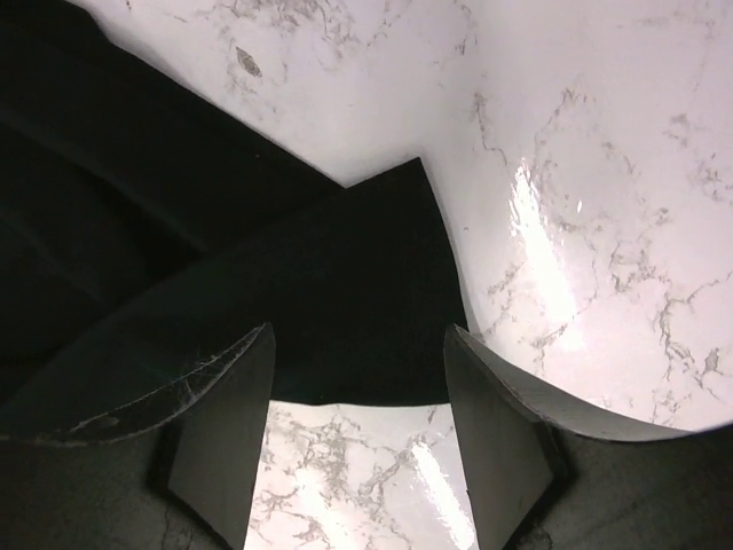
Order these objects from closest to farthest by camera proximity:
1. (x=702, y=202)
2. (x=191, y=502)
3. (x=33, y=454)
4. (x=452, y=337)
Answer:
(x=33, y=454), (x=191, y=502), (x=452, y=337), (x=702, y=202)

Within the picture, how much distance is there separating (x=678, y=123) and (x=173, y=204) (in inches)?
7.50

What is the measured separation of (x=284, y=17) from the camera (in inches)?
6.60

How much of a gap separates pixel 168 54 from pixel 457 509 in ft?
0.859

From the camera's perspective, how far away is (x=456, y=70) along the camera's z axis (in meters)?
0.164

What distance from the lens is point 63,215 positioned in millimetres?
186

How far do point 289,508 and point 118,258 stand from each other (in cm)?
17.6

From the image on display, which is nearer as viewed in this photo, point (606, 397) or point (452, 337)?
point (452, 337)

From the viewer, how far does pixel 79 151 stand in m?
0.171

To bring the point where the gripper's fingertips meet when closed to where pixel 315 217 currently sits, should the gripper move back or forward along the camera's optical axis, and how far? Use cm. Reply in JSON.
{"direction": "forward", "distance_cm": 3.3}

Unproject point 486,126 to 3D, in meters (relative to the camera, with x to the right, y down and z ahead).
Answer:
(0.046, -0.057, 0.169)

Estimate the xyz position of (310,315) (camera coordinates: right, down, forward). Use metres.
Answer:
(-0.023, 0.017, 0.197)

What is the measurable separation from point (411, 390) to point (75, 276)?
159mm

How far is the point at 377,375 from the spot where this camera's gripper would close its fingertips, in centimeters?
6.5

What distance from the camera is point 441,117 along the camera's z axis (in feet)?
0.560

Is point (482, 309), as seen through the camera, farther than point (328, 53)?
Yes

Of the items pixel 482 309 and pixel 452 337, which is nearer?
pixel 452 337

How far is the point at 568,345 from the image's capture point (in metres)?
0.196

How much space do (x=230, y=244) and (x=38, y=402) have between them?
119 millimetres

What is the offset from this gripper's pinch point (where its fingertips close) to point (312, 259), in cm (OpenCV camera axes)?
(-2.0, -2.8, 3.9)

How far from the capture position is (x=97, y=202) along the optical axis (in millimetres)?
188

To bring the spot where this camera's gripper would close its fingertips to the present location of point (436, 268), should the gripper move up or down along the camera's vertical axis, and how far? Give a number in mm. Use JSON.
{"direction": "up", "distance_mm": 24}

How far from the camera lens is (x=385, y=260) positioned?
0.622 ft

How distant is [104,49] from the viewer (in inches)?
6.87

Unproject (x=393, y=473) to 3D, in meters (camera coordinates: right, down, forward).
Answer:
(0.016, 0.108, 0.243)

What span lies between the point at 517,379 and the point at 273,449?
192 mm

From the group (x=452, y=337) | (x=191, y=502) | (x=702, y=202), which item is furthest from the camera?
(x=702, y=202)
